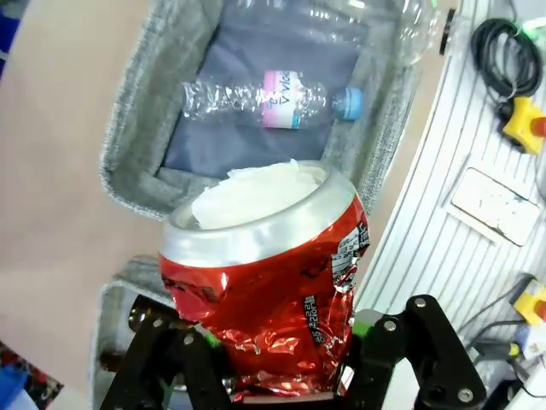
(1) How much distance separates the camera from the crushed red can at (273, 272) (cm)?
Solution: 9.1 centimetres
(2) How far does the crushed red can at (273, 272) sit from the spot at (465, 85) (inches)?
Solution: 20.7 inches
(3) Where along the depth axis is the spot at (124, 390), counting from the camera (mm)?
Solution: 78 millimetres
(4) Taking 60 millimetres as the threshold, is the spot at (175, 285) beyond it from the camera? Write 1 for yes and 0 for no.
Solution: 1
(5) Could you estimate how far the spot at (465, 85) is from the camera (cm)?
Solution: 43.1 centimetres
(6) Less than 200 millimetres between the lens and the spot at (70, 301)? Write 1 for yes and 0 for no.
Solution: 0
